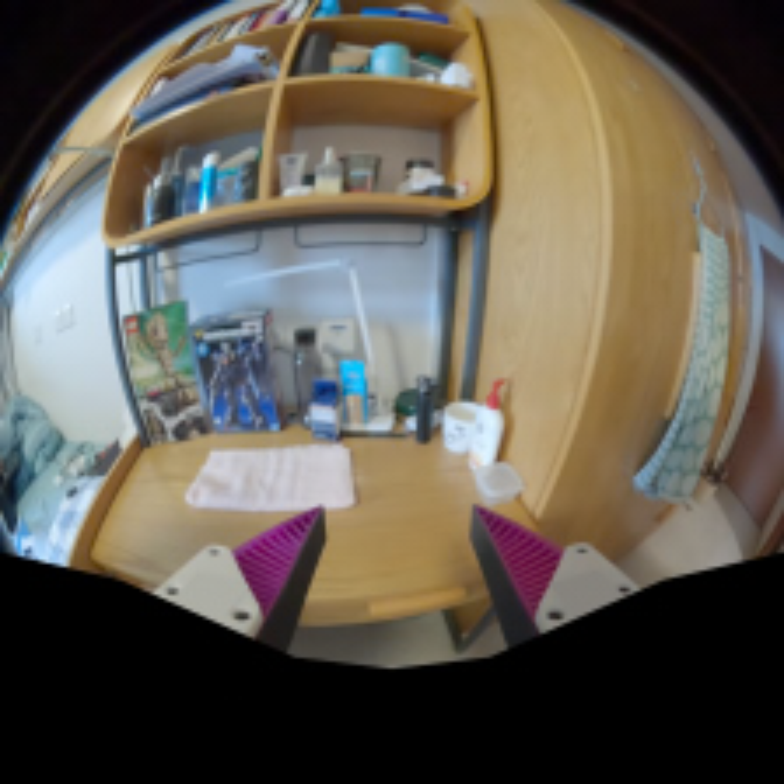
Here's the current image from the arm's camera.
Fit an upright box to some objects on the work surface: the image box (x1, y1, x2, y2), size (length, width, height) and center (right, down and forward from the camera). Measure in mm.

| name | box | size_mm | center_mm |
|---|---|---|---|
| clear plastic container | [476, 462, 522, 508] | [88, 75, 43] | [208, 190, 563] |
| white towel | [186, 444, 354, 511] | [348, 177, 20] | [-260, 180, 591] |

